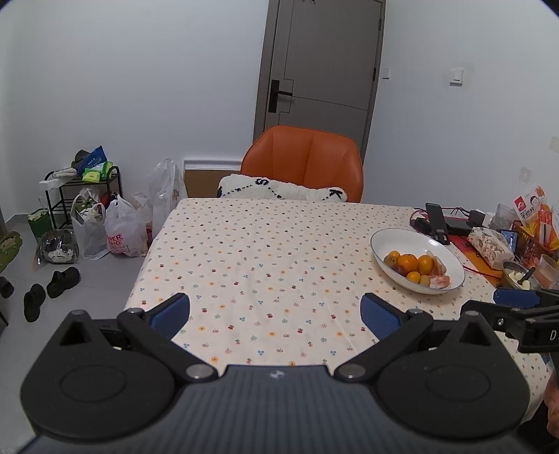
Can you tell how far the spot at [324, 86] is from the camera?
Approx. 1.62 m

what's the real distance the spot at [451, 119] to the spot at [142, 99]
Approx. 1.90 m

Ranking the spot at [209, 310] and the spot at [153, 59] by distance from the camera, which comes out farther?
The spot at [153, 59]

